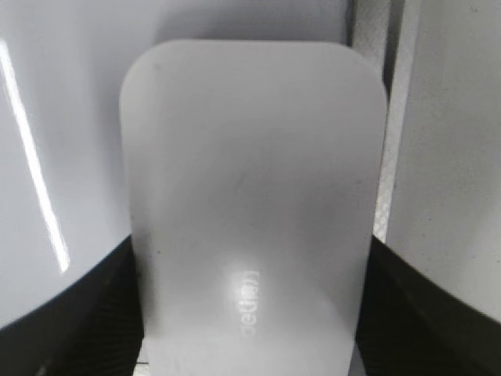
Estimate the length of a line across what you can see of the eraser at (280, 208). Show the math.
Actual span ≈ 5.9 cm
Endpoints: (130, 208), (374, 208)
Span in the image = 374 - 130 = 244 px
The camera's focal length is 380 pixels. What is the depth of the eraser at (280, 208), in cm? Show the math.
Depth = focal length * actual span / span in the image = 380 * 5.9 / 244 = 9.2 cm
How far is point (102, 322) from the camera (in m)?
0.080
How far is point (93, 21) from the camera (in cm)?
11.6
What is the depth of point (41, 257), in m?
0.153
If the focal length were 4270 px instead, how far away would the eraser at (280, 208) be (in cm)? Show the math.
Depth = focal length * actual span / span in the image = 4270 * 5.9 / 244 = 103.2 cm
